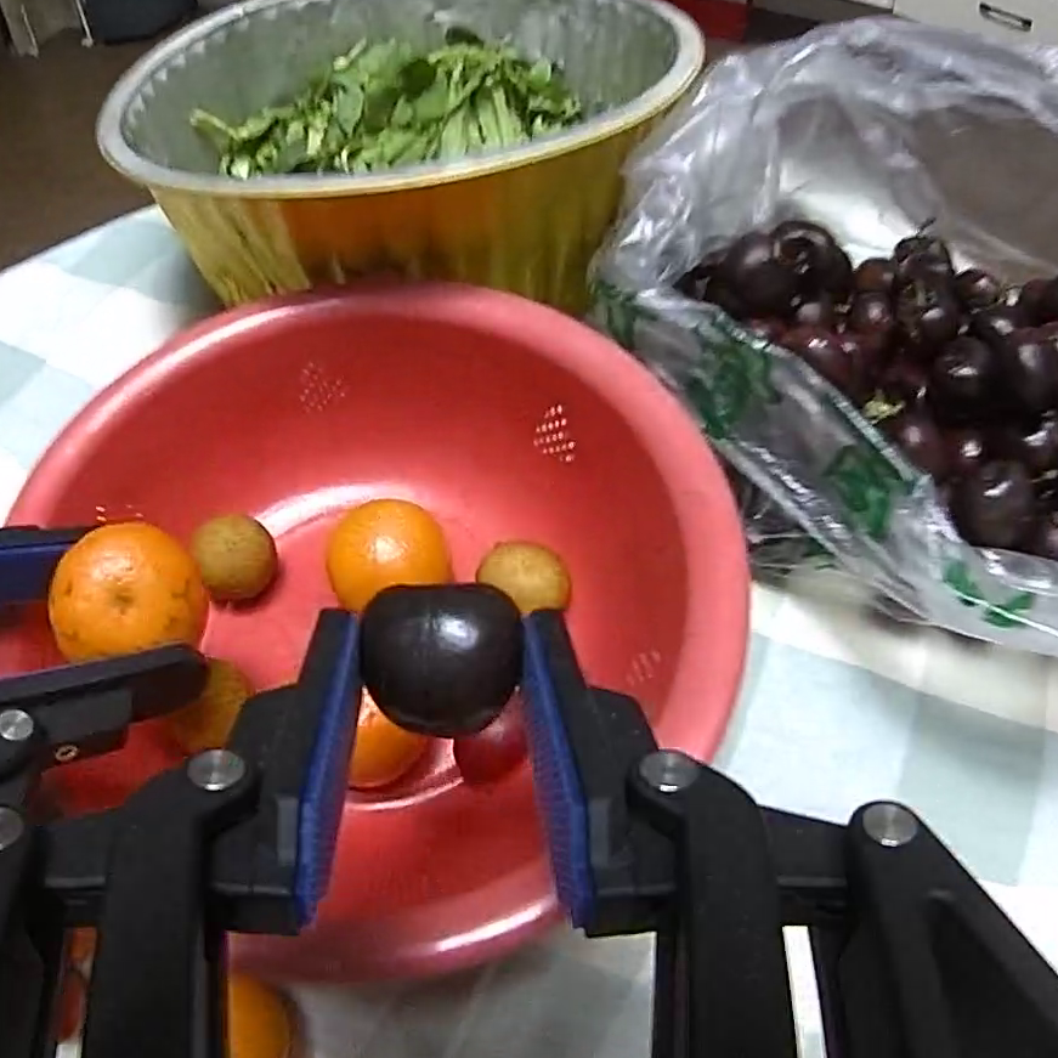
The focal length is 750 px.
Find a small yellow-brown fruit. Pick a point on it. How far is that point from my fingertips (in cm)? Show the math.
Where the fingertips would meet: pixel (443, 649), depth: about 12.9 cm
Small yellow-brown fruit: pixel (236, 552), depth: about 21.5 cm
Ahead = object depth - fingertip depth = 21.5 - 12.9 = 8.6 cm
Right of the fingertips: about -6.1 cm
Down from the fingertips: about -0.4 cm
Total distance = sqrt(ahead^2 + right^2 + down^2) = sqrt(8.6^2 + (-6.1)^2 + (-0.4)^2) = 10.6 cm
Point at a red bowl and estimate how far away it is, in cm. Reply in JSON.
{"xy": [485, 408], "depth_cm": 23.2}
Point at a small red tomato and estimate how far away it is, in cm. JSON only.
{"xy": [498, 748], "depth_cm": 18.0}
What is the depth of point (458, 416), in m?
0.238
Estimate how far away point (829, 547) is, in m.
0.184
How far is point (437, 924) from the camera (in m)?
0.119
